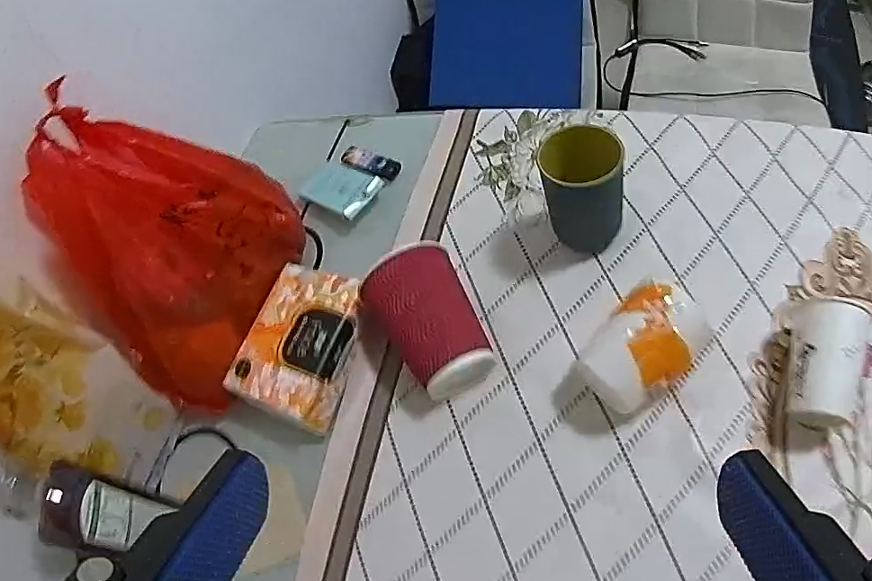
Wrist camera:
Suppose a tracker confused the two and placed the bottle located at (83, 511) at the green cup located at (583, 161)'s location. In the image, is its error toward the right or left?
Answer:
right
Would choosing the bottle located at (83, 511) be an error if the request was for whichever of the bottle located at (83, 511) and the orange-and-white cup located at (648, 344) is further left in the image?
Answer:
no
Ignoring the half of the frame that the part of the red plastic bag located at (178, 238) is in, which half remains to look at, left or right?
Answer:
right
